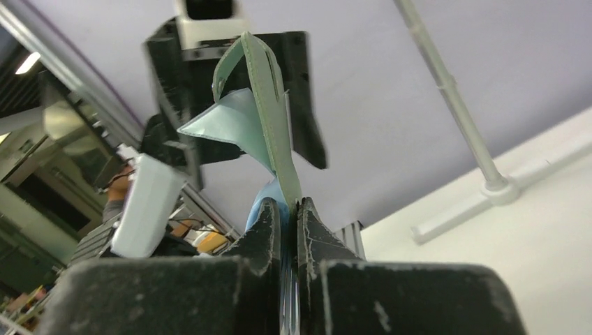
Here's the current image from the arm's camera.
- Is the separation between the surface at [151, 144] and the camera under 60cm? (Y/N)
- Y.
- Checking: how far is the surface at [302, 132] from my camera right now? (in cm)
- About 23.3cm from the camera.
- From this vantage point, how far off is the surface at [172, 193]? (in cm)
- It's roughly 38.6cm from the lens.
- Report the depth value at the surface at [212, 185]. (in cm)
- Approximately 77.7cm.
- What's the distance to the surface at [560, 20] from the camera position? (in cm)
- Close to 55.7cm.
